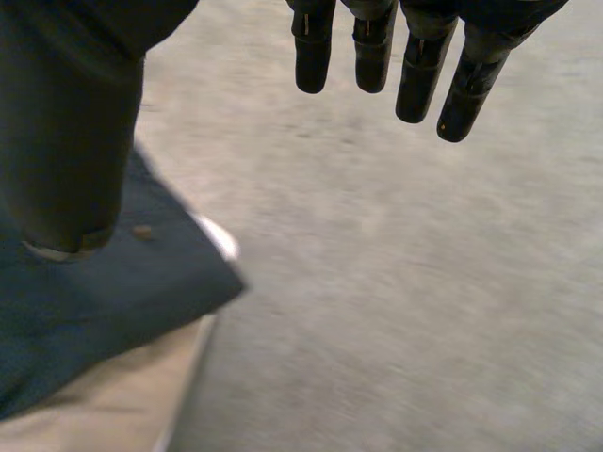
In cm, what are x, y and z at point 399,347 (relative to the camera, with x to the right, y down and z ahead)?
(19.8, 24.4, 72.9)

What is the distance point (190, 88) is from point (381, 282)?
18.26 inches

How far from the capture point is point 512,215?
2.108 ft

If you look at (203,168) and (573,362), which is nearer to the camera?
(203,168)

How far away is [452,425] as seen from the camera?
79.5cm

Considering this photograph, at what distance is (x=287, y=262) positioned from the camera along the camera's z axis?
669 mm

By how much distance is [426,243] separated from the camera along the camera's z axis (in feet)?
2.162

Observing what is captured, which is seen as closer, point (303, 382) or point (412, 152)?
point (412, 152)

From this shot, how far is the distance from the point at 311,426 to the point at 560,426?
1.769 ft

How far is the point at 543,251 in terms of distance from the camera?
66.5 cm

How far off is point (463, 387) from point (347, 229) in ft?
1.419

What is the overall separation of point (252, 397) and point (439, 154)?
598 mm

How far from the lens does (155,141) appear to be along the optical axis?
0.599 m

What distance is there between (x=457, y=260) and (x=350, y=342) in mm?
255

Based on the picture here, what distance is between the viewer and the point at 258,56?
1.841 feet

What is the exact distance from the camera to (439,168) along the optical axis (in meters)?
0.616

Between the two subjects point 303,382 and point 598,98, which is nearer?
point 598,98

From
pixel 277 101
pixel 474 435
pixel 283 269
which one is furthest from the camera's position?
pixel 474 435

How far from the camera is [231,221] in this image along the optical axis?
643 millimetres

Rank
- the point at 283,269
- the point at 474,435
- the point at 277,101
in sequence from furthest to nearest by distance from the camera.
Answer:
1. the point at 474,435
2. the point at 283,269
3. the point at 277,101

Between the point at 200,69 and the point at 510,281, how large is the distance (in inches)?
25.71

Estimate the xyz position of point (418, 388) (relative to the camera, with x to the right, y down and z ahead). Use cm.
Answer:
(24.9, 34.2, 76.2)

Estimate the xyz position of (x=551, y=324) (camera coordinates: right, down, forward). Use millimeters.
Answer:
(492, 197, 714)
